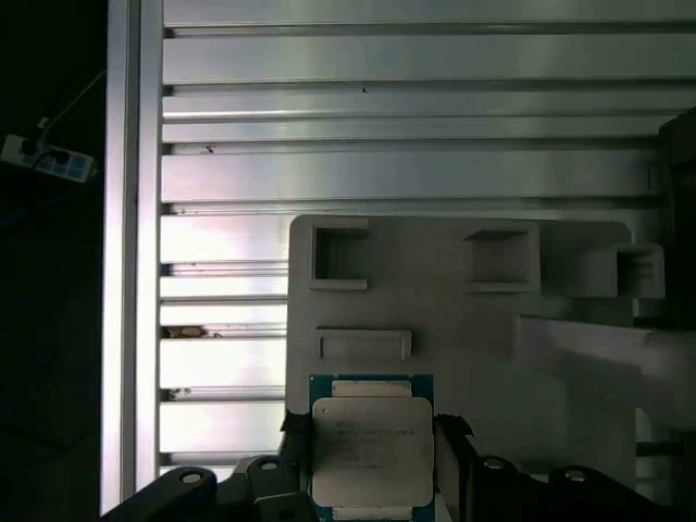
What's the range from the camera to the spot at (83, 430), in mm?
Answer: I'd estimate 1068mm.
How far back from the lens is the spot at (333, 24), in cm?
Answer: It's 28.7cm away.
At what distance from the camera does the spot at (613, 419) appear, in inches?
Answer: Roughly 10.5in.
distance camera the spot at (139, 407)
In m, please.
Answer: I'd estimate 0.270m.
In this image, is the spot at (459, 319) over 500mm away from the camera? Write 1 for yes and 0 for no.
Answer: 0
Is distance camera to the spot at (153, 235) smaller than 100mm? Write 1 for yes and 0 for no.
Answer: 0
